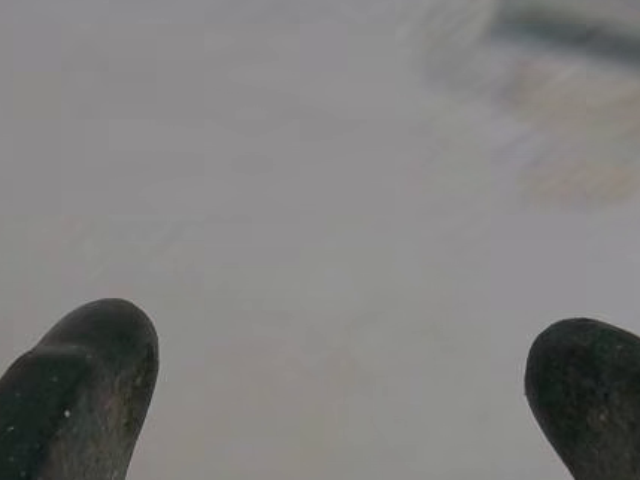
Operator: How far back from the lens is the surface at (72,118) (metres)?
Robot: ~0.19 metres
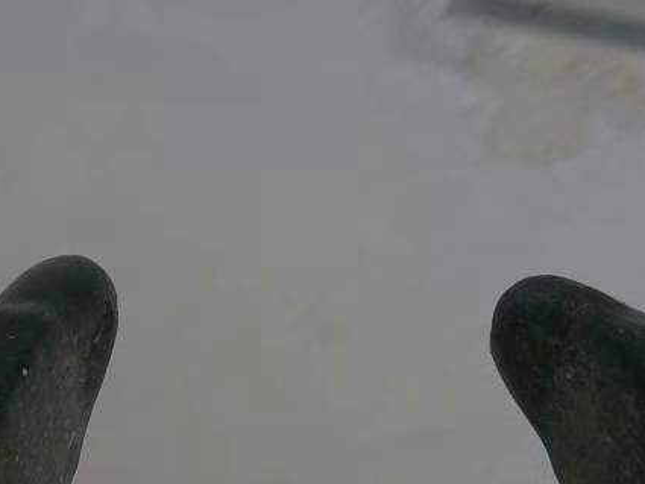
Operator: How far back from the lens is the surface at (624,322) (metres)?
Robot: ~0.08 metres
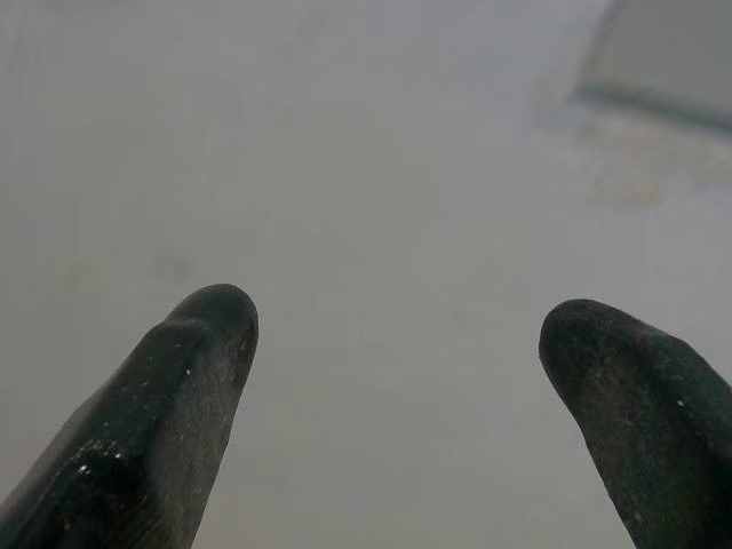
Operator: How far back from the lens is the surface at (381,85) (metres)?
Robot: ~0.23 metres
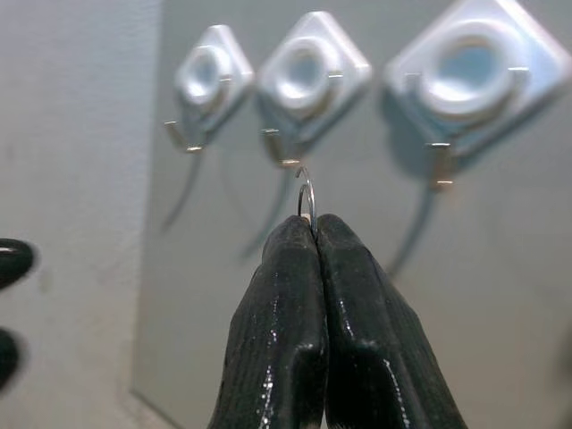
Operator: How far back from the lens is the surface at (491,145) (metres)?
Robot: ~0.11 metres
